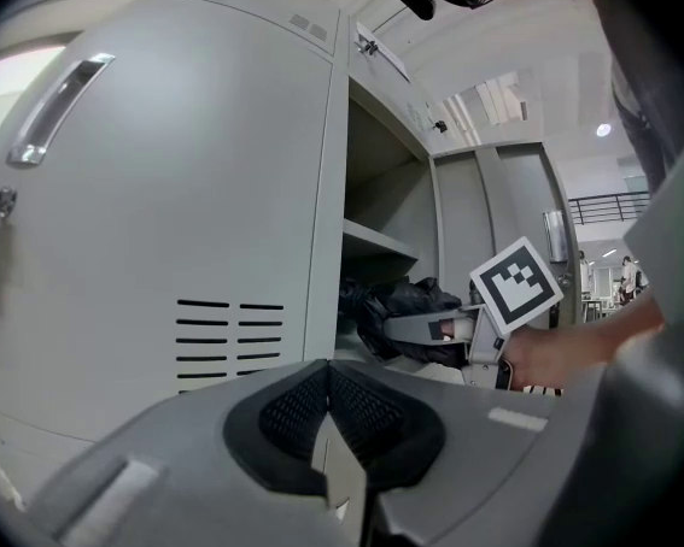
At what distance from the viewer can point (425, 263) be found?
35.9 cm

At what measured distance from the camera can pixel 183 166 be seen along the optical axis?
0.08 metres

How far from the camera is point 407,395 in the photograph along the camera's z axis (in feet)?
0.21

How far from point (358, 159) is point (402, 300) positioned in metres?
0.34

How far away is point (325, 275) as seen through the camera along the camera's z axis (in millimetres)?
146

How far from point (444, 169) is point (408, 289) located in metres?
0.30

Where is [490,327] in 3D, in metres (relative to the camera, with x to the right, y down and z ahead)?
(0.136, 0.049, 0.139)

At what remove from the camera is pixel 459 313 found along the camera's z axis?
169 millimetres

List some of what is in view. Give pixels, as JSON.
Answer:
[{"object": "handle", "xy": [57, 106]}]

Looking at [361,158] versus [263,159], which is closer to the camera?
[263,159]

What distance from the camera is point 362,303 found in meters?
0.25

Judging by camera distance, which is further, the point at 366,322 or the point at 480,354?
the point at 366,322

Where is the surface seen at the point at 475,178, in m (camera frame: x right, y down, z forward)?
(0.269, -0.186, 0.296)

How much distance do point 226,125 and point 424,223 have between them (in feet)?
1.24

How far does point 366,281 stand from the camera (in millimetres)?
471

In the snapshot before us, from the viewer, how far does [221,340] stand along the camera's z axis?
9.2cm

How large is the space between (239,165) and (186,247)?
66mm

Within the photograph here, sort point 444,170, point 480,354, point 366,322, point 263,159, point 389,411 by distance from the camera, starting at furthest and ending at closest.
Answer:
point 444,170
point 366,322
point 480,354
point 263,159
point 389,411
